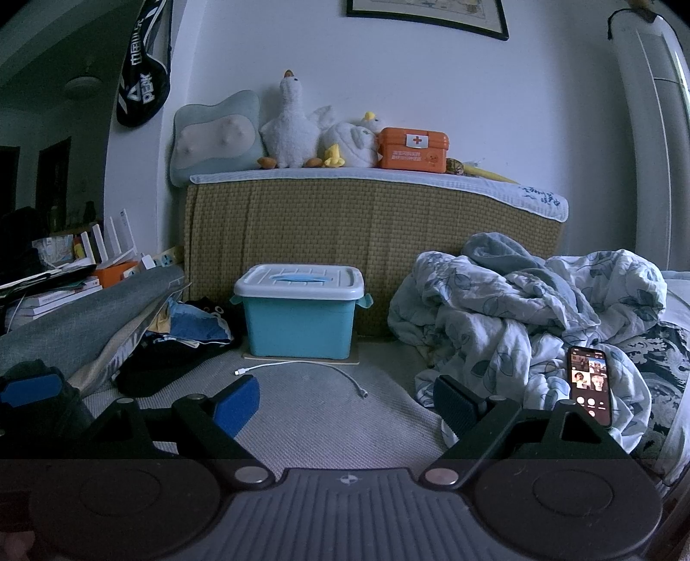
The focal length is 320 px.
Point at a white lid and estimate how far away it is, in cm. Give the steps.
Position in the image: (264, 281)
Edges: (239, 279), (363, 283)
Apparent size = sqrt((363 - 239)^2 + (283 - 279)^2) = 124 px
True size ≈ 26.0 cm
Distance from the camera = focal length * true size / apparent size = 320 * 26.0 / 124 = 67.1 cm
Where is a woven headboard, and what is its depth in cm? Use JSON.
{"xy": [367, 225], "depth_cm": 82.3}
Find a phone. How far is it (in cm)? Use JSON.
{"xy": [588, 369], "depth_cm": 36.7}
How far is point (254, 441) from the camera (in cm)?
41.7
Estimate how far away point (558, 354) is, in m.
0.406
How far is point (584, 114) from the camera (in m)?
0.840
